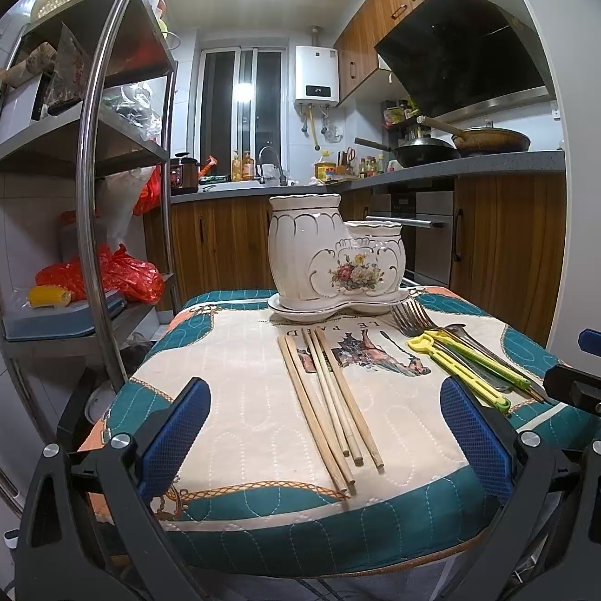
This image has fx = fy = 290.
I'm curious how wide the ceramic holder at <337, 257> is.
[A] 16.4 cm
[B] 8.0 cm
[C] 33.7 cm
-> A
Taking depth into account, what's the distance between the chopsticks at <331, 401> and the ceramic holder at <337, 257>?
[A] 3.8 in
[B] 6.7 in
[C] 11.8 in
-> B
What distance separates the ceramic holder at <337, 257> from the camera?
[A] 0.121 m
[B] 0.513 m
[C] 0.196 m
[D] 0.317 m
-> D
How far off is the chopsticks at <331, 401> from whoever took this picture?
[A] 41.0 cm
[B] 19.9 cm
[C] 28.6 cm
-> B
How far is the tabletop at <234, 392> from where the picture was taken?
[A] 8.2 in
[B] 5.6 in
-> A
